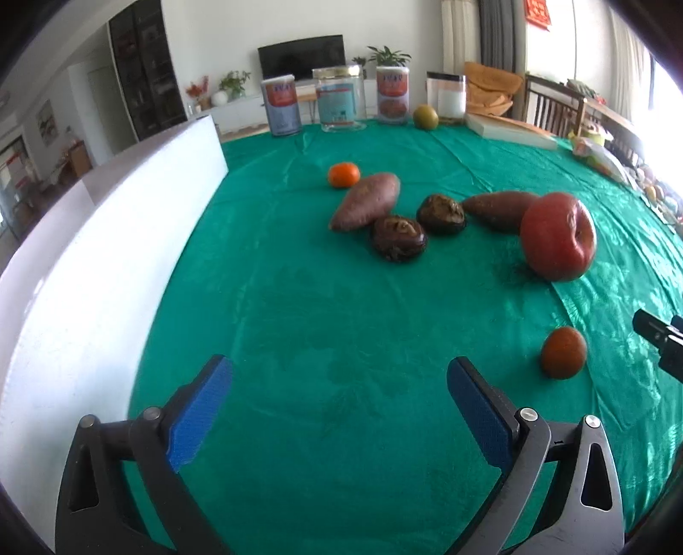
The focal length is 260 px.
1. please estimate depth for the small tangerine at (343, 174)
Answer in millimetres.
Around 257 millimetres
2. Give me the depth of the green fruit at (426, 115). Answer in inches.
Around 15.3 inches
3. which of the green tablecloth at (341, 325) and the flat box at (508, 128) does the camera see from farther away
The flat box
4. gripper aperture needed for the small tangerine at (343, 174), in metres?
Around 0.035 metres
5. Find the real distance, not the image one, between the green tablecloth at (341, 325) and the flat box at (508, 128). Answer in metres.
Around 0.517 metres
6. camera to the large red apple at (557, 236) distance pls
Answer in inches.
Around 5.0 inches
